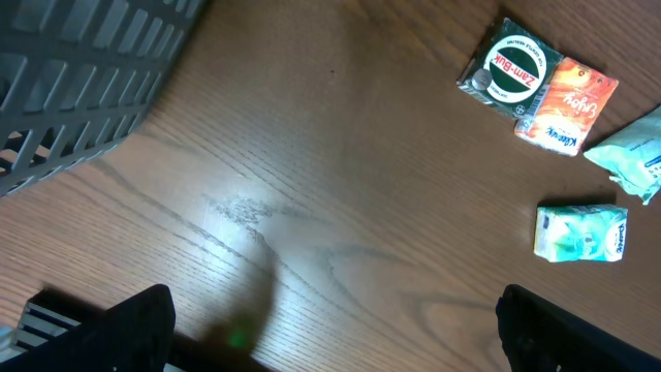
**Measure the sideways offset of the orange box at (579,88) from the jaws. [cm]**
Right by 21.4 cm

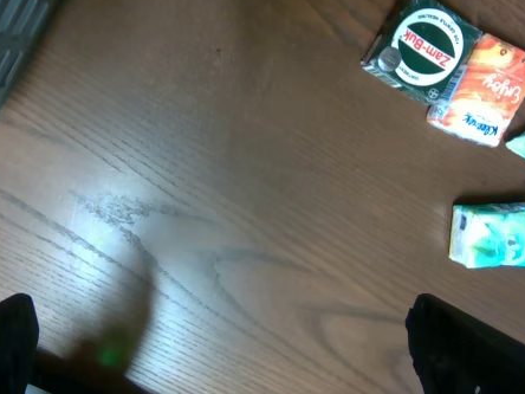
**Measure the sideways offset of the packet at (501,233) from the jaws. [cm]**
Right by 23.7 cm

